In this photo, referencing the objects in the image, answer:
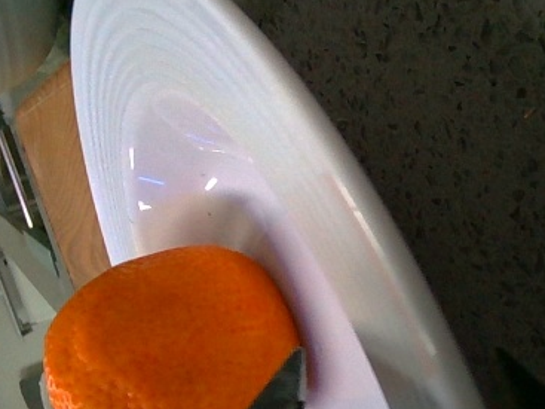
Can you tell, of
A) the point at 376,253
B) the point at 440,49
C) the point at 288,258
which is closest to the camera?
the point at 376,253

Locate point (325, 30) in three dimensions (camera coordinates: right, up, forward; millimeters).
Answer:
(12, 38, 130)

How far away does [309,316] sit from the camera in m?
0.15

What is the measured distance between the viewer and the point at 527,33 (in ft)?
0.28

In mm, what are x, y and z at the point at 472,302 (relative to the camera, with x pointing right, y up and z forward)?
(40, -20, 114)

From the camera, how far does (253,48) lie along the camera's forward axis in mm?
81

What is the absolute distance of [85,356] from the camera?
14.2 centimetres

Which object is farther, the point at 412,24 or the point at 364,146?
the point at 364,146

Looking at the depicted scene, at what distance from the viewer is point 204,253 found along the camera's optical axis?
16.6 cm

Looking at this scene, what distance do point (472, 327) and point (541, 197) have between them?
0.04 metres

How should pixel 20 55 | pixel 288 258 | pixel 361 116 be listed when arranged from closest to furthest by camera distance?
pixel 361 116 < pixel 288 258 < pixel 20 55

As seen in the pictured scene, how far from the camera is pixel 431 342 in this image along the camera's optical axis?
2.57 inches

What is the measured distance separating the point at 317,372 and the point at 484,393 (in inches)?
2.11

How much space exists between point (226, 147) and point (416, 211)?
0.06 m

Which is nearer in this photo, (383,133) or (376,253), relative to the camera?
(376,253)

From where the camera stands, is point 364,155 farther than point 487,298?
Yes

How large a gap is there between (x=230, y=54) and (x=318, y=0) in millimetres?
47

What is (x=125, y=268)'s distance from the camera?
0.16 meters

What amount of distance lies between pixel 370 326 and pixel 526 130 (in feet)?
0.14

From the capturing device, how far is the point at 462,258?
11.3cm

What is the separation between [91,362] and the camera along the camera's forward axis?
0.14 m

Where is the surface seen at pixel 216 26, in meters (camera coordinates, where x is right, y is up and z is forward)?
(-0.008, 0.026, 0.090)

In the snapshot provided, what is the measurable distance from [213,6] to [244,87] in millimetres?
12
